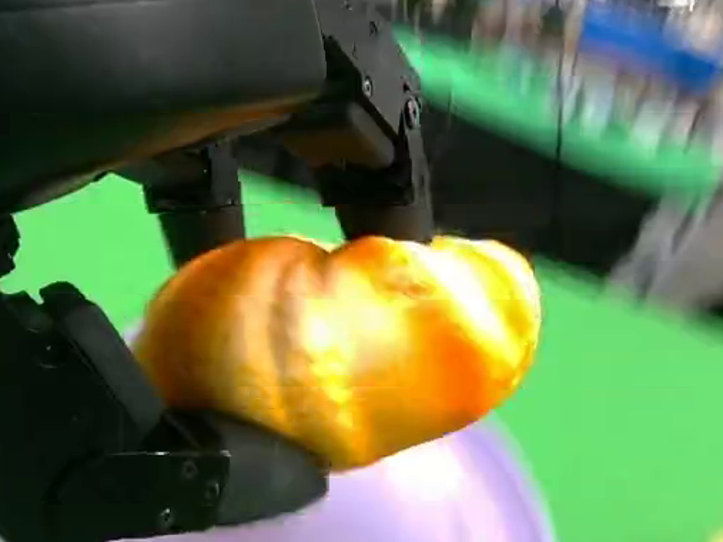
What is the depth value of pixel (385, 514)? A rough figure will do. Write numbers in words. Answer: Twenty-four centimetres
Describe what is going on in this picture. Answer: A black robotic hand is gripping a shiny golden-brown item that looks like a bread roll or croissant. Below it is a pale purple, rounded object on a bright green surface. The background is blurred, with a dark band and indistinct shapes beyond it.
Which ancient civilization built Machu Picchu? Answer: The Inca
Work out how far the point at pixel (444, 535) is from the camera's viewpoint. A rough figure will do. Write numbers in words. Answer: Twenty-four centimetres
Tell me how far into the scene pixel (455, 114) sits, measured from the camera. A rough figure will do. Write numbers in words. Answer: One hundred three centimetres
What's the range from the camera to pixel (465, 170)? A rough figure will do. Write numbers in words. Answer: One hundred six centimetres
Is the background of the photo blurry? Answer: Yes, it's blurry.
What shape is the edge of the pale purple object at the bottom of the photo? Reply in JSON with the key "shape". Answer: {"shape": "rounded"}
